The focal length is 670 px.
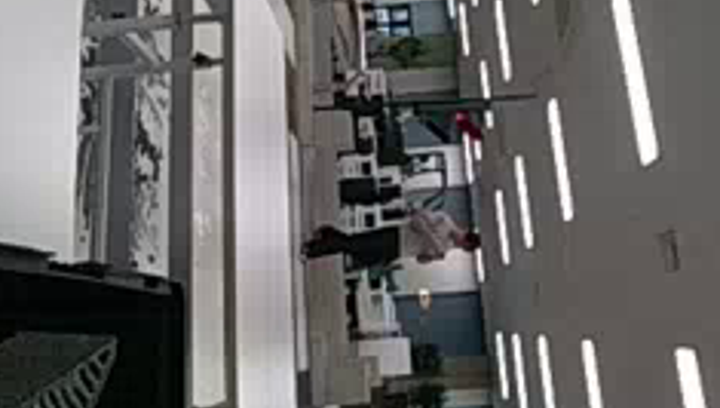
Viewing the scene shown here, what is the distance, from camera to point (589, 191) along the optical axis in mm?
5783

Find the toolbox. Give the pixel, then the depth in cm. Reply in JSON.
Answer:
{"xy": [148, 394], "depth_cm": 54.5}

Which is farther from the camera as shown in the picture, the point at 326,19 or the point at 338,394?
the point at 326,19

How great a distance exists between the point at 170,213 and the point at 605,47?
3547 millimetres

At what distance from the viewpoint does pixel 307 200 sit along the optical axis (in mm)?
6797

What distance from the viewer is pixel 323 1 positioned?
7.578 meters

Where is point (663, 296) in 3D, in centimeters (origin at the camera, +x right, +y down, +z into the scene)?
(196.3, 58.8, 437.2)

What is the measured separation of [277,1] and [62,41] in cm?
563.9

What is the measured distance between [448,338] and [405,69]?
419.1cm

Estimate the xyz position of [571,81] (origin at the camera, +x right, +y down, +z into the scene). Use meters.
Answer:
(1.922, -1.120, 5.984)

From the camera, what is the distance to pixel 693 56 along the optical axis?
3547 millimetres

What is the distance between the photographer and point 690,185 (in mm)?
3805

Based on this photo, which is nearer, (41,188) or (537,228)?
(41,188)

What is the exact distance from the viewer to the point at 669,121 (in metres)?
3.985

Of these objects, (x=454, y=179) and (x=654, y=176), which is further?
(x=454, y=179)

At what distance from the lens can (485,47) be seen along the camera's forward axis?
839.0 centimetres

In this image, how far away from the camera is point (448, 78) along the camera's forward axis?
30.251 feet

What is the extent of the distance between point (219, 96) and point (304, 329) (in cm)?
323.2
